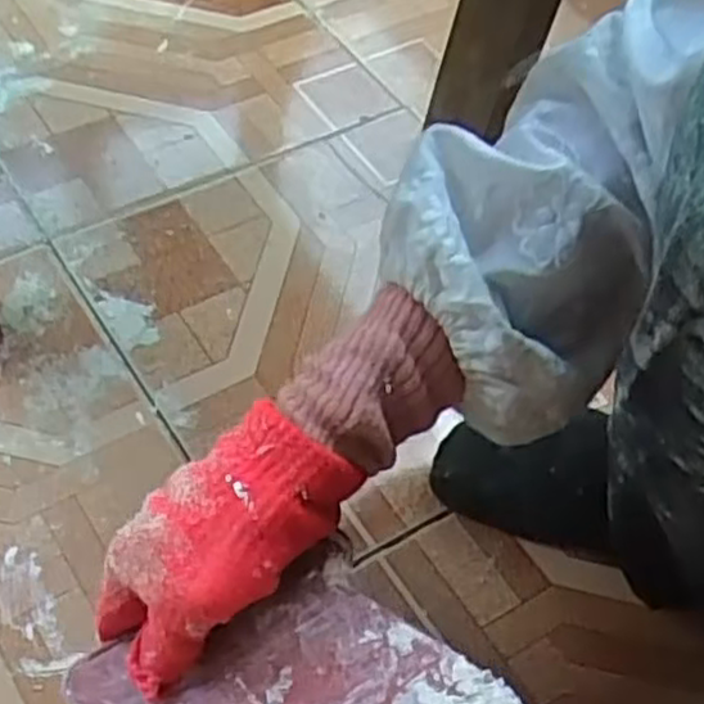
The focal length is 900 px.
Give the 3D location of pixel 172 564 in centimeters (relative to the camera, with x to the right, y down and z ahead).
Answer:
(-6.9, 8.2, 33.5)

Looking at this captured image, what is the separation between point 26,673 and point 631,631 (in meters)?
0.325

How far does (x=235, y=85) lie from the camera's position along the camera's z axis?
735mm

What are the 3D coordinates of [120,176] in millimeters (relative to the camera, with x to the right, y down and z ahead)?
(-169, -127, 661)

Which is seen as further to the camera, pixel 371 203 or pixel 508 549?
pixel 371 203

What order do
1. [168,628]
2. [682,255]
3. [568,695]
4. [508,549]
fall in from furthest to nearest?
[508,549] → [568,695] → [168,628] → [682,255]

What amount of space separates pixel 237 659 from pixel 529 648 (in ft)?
0.628

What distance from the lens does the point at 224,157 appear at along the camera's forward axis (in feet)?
2.216

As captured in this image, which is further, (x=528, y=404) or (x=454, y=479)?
(x=454, y=479)

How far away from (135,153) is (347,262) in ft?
0.591

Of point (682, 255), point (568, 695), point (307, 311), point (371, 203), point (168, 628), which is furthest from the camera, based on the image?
point (371, 203)

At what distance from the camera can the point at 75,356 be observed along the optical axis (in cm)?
55.0

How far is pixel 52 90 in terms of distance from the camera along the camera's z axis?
70.1 centimetres

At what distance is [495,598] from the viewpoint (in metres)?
0.494

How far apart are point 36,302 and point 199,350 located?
0.110 meters

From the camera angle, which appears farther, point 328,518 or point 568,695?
point 568,695

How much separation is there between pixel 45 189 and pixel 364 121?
0.249 meters

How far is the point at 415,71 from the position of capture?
77.0 centimetres

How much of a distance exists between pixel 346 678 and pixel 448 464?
0.634ft

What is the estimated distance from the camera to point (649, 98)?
339 mm

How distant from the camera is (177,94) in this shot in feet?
2.406

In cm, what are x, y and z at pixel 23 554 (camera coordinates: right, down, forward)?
(-17.9, 11.0, 46.8)

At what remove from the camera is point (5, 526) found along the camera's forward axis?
47.6cm
